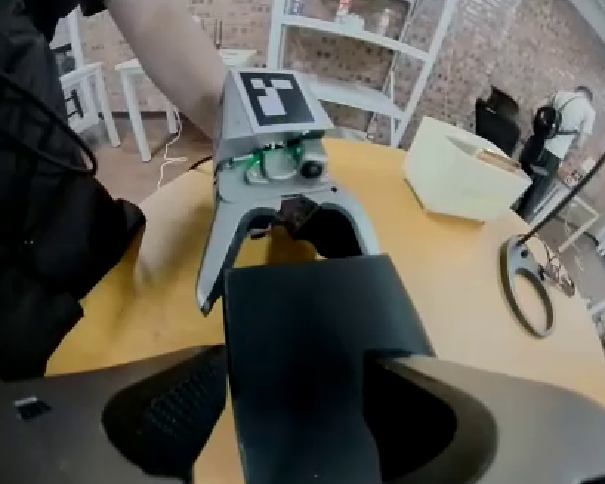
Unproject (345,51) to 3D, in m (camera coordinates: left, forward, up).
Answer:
(-0.369, 1.504, 1.585)

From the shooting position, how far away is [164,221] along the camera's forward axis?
0.26 meters

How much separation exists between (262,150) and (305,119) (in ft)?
0.13

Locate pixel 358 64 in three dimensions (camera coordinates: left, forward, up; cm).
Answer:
(-49.0, 157.7, 150.9)

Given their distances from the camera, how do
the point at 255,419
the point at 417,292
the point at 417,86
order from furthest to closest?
the point at 417,86
the point at 417,292
the point at 255,419

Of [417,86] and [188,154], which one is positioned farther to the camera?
[188,154]

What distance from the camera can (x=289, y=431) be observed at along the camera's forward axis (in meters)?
0.08

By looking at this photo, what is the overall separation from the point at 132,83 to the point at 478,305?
191.5 cm

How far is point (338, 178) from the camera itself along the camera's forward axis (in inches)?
14.83

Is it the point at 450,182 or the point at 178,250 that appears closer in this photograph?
the point at 178,250

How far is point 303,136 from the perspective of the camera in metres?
0.17

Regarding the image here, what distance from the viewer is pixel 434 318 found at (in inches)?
9.27

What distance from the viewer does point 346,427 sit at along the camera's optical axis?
82 mm

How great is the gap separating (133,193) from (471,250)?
1.78 metres

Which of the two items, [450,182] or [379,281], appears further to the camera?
[450,182]

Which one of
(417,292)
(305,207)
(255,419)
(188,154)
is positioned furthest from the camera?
(188,154)

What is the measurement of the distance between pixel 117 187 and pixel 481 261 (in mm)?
1952

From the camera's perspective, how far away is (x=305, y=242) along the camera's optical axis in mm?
276

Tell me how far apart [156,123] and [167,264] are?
247.1 cm

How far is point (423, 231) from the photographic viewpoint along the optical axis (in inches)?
12.84

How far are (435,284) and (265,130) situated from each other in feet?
0.89

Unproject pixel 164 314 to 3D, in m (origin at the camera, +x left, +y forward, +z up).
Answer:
(0.133, 0.190, -0.071)

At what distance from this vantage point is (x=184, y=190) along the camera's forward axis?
0.30 metres
